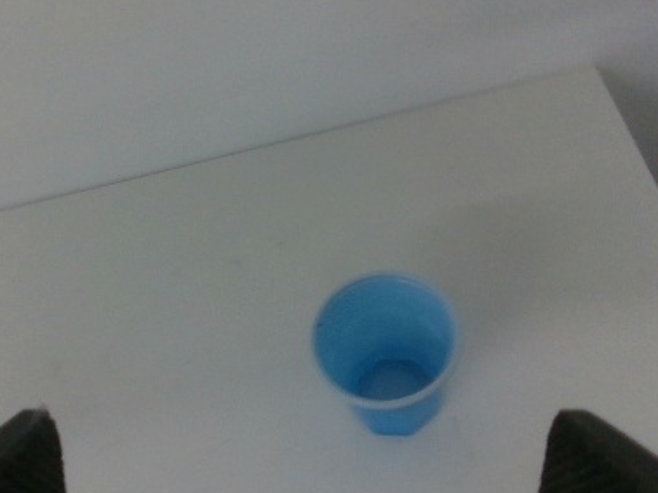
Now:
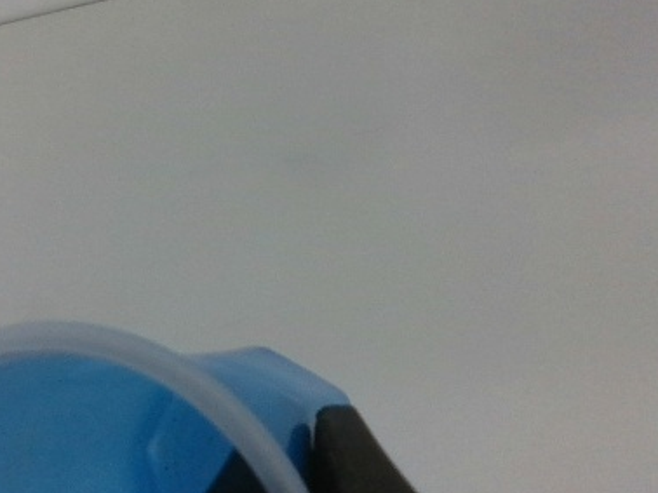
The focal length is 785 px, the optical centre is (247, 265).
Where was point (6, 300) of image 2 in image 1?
[32, 367]
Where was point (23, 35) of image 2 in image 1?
[51, 212]
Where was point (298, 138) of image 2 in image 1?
[221, 257]
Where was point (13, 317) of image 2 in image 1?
[36, 377]
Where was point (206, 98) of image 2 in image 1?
[165, 239]
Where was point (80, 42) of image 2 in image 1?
[87, 214]
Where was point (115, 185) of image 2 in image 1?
[107, 292]
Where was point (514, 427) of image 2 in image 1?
[351, 407]
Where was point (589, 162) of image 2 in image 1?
[389, 258]
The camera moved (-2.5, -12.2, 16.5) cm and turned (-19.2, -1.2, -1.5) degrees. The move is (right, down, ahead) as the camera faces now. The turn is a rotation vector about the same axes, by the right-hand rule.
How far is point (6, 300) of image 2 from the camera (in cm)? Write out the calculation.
In image 1: (32, 367)
Lens distortion: small
Without the rotation = (32, 367) rotated by (19.2, 1.2, 1.5) degrees = (48, 96)
Parallax in y = 96 - 300 = -204 px
Pixels from centre = 96 - 265 = -169 px
Depth = (focal length * move down - pixels from centre * move ahead) / parallax = (785 * (-12.2) - (-169) * 16.5) / (-204) = (-9577 - (-2788.5)) / (-204) = -6788.5 / (-204) = 33.3 cm
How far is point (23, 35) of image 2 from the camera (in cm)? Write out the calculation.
In image 1: (51, 212)
Lens distortion: small
Without the rotation = (51, 212) rotated by (19.2, 1.2, 1.5) degrees = (58, -74)
Parallax in y = -74 - 35 = -109 px
Pixels from centre = -74 - 265 = -339 px
Depth = (focal length * move down - pixels from centre * move ahead) / parallax = (785 * (-12.2) - (-339) * 16.5) / (-109) = (-9577 - (-5593.5)) / (-109) = -3983.5 / (-109) = 36.5 cm
